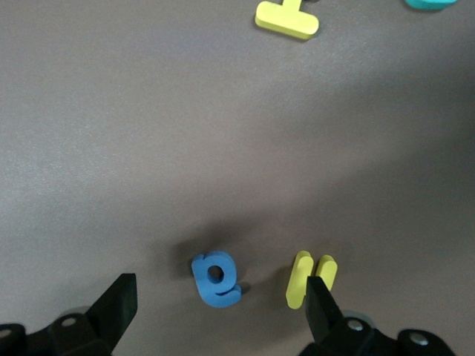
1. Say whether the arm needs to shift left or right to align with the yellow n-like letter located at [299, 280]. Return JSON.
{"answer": "right"}
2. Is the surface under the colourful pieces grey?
Yes, the surface is grey.
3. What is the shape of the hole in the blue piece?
The hole in the blue piece is roughly round.
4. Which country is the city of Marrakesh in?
Morocco
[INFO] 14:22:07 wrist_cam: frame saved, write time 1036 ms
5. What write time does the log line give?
1036 ms
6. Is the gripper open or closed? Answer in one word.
Open
